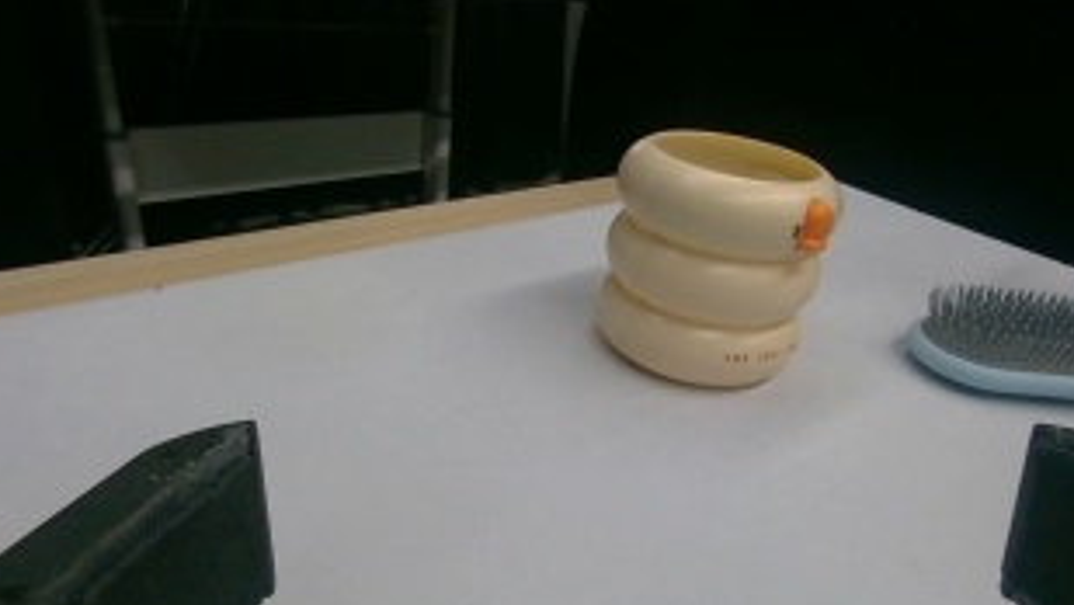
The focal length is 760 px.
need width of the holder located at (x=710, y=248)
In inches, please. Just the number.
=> 3.9
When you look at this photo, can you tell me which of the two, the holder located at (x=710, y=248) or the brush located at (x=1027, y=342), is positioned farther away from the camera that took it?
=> brush
